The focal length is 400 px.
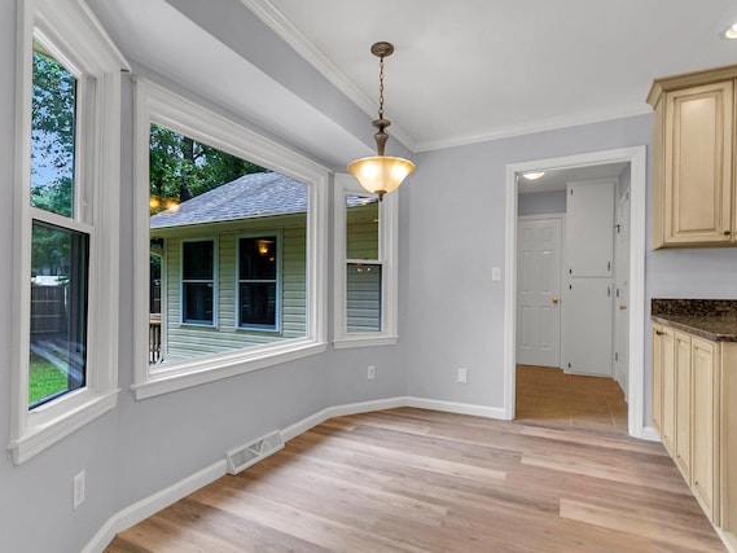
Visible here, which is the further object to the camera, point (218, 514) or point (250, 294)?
point (250, 294)

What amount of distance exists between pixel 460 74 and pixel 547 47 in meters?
0.54

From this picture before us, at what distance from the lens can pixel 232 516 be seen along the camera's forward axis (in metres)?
2.04

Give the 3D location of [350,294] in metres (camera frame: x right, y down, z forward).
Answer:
(-0.17, 0.17, 3.75)

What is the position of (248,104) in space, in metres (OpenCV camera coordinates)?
(-0.74, -1.05, 2.43)

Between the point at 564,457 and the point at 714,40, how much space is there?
2704 millimetres

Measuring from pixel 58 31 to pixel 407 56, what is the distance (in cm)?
178

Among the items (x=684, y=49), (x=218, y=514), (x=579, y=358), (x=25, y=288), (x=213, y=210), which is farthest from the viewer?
(x=579, y=358)

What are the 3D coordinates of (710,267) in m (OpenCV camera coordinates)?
(2.45, -0.06, 2.95)

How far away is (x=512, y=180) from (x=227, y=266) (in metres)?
2.58

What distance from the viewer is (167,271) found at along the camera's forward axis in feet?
8.29

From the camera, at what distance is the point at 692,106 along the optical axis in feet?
8.60

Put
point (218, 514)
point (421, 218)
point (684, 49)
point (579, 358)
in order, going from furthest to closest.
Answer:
point (579, 358) → point (421, 218) → point (684, 49) → point (218, 514)

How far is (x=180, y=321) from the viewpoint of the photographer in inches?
108

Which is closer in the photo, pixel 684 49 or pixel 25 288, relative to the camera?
pixel 25 288

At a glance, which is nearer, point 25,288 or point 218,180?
point 25,288

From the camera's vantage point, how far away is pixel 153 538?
1.84 m

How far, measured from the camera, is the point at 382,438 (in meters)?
3.10

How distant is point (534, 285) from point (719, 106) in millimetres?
3521

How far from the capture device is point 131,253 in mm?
1957

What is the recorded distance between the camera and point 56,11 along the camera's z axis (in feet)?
4.60

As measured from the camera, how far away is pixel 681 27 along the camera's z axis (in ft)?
7.31

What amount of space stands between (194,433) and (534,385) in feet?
12.7
